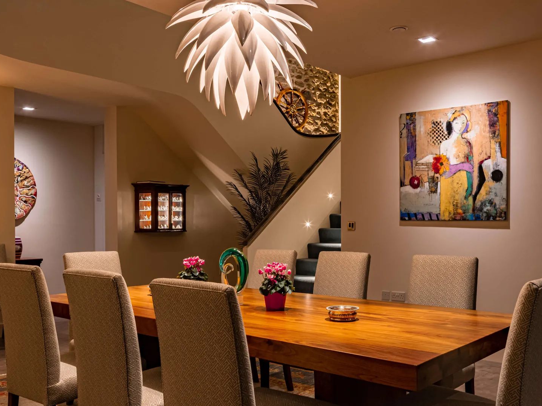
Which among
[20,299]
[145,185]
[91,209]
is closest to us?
[20,299]

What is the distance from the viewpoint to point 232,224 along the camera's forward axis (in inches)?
329

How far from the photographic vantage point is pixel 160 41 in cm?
592

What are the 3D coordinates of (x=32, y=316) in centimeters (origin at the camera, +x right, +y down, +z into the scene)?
(-103, 49, 243)

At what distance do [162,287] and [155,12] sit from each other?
4.63 m

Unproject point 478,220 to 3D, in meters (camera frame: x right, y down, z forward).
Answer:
(1.67, 0.14, 4.30)

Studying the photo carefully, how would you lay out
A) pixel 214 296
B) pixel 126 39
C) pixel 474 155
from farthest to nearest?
pixel 126 39
pixel 474 155
pixel 214 296

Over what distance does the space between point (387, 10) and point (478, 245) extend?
2.03 metres

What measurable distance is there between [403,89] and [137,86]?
2.75 m

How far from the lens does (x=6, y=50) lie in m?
4.64

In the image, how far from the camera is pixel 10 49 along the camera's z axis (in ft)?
15.3

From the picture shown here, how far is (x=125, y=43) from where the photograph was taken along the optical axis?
219 inches

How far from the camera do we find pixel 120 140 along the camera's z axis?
684 cm

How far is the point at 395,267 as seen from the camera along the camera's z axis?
485 cm

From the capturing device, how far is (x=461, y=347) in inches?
72.0

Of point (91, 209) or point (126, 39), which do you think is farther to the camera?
point (91, 209)

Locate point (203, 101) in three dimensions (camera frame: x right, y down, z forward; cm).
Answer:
(-79, -119, 646)

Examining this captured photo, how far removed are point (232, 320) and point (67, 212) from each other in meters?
7.01

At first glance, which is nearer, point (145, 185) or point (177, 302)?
point (177, 302)

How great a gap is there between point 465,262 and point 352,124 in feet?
8.20

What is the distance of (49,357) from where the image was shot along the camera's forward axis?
2.38 m

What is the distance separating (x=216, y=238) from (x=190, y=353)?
6.41 metres

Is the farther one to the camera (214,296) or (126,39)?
(126,39)
